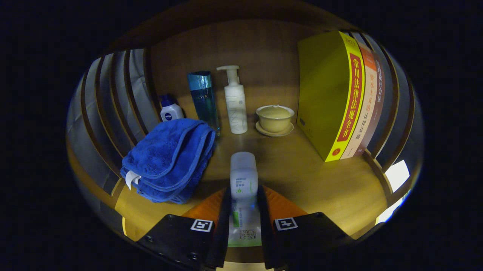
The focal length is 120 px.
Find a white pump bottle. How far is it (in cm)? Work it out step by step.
Position in the image: (235, 101)
Endpoints: (225, 101), (245, 96)
Size in the image = sqrt((245 - 225)**2 + (101 - 96)**2) = 21 px
Physical size ~ 4.5 cm
Depth = focal length * physical size / size in the image = 120 * 4.5 / 21 = 25.7 cm
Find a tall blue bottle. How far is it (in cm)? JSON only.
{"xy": [204, 99], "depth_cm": 24.7}
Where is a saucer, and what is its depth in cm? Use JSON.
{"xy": [280, 134], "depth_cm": 27.3}
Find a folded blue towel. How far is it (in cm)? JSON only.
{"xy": [169, 160], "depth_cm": 15.1}
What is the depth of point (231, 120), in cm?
29.4
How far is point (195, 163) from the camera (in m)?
0.163
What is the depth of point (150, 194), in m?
0.122
